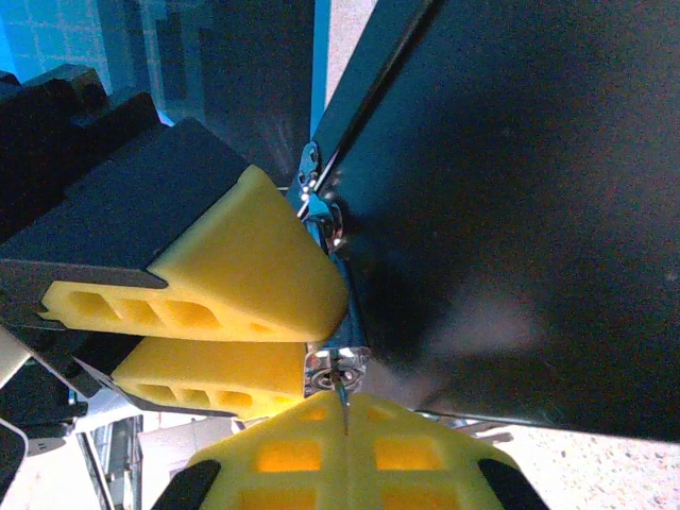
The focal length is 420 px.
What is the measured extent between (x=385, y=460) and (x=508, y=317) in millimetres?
33

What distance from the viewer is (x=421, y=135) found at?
75mm

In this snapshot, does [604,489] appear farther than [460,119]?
Yes

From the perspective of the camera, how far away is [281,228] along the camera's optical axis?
0.304 feet

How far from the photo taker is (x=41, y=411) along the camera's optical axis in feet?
1.14

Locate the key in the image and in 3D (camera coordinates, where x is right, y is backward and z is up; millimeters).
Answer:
(343, 396), at (0, -88, -29)

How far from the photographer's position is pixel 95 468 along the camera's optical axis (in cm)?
368.3

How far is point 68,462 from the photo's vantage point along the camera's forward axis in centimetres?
343.2

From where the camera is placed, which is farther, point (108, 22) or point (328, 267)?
point (108, 22)

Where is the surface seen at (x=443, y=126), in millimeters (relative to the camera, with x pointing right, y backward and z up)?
(17, -69, 22)

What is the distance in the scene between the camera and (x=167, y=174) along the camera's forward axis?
94 mm

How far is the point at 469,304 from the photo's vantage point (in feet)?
0.23

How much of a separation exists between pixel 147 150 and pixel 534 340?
9.4 centimetres

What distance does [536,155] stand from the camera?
52 millimetres

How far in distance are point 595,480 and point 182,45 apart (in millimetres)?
693

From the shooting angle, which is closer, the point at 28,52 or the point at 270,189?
the point at 270,189

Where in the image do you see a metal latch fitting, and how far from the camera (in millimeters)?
[313,175], 126 millimeters

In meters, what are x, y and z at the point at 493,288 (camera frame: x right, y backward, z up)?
(0.023, -0.064, -0.005)
